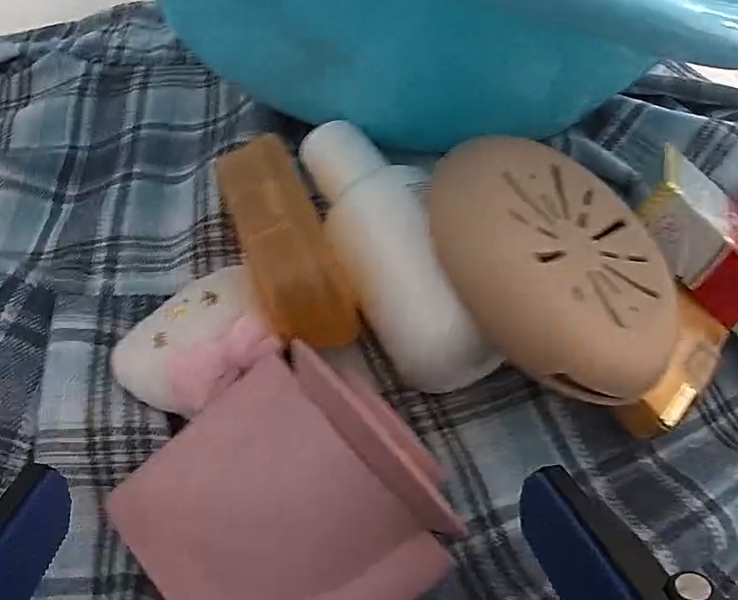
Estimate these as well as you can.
Prompt: Tell me how far into the scene pixel (442,525) sits, measured from the camera. Measure in millimetres. No need to be exact.
Response: 102 mm.

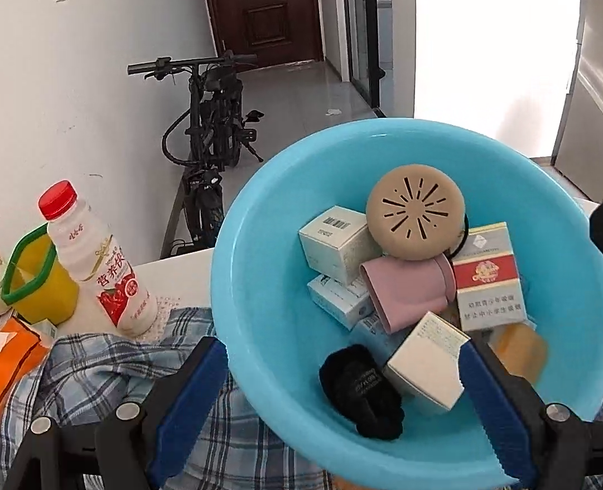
Prompt: Tell me how far into the scene pixel (562,63) sits, measured from the camera. Measure in millimetres. No need to be exact.
Response: 1209 mm.

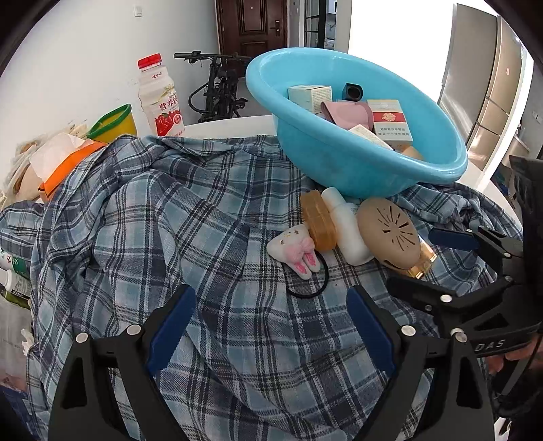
Prompt: Tell me how far into the scene pixel (124,121) sits, measured from the camera. Measure in millimetres. No need to be exact.
Response: 314 mm.

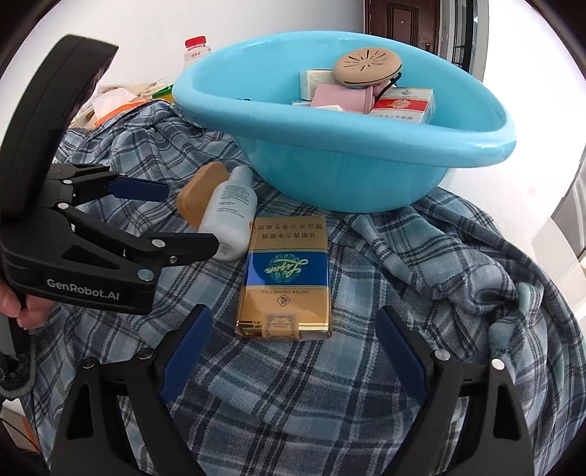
Prompt: Tell me how far into the scene pixel (424,200) sits, measured from the camera. Measure in millimetres. No need to be exact.
Response: 183 mm.

